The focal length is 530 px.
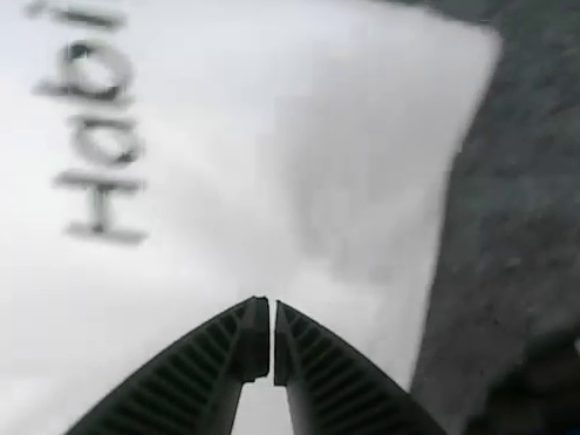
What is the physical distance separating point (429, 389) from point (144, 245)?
0.101m

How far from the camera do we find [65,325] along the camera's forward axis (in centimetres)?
16.8

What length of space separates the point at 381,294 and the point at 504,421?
0.190 feet

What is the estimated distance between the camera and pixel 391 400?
0.095 m

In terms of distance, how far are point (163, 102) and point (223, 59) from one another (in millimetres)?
20

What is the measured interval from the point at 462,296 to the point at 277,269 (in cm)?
5.5

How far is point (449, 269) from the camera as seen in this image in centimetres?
15.0

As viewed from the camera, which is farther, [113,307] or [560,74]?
[113,307]

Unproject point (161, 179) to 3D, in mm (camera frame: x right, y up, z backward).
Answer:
(-35, 10, -146)

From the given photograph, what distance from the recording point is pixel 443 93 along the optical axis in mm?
129

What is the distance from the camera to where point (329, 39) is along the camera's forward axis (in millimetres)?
126

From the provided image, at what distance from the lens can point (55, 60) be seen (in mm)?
134

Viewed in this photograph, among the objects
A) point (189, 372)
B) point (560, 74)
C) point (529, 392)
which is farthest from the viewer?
point (529, 392)

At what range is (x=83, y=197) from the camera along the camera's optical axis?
0.150m

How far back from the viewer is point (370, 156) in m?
0.139

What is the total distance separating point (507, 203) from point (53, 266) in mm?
131

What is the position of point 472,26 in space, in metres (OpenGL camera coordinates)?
(0.042, 0.044, -0.122)

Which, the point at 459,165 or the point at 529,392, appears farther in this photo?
the point at 529,392

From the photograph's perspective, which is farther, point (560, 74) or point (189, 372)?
point (560, 74)

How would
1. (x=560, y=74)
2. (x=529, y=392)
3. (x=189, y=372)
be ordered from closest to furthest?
1. (x=189, y=372)
2. (x=560, y=74)
3. (x=529, y=392)

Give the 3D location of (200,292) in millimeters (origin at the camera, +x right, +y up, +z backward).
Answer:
(-27, -23, -159)

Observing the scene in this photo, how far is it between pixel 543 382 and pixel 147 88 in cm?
14.1

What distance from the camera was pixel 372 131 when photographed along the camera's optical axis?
0.136 m
